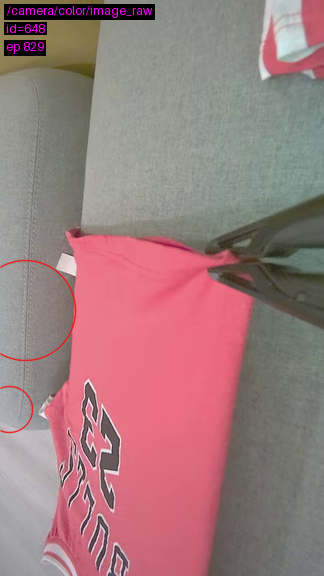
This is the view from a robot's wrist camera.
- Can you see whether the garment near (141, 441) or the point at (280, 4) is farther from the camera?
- the garment near (141, 441)
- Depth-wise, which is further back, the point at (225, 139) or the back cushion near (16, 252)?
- the back cushion near (16, 252)
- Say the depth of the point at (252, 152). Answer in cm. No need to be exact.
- 15cm
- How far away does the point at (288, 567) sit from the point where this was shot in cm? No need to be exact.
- 16cm
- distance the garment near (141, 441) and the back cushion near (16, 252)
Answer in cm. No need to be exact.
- 30cm
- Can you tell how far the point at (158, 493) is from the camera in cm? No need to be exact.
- 19cm
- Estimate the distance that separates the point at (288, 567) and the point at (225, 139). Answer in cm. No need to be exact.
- 26cm
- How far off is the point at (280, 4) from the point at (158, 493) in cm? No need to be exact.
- 28cm
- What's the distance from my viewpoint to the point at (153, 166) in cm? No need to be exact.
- 20cm
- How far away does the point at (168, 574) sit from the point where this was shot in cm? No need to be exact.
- 19cm
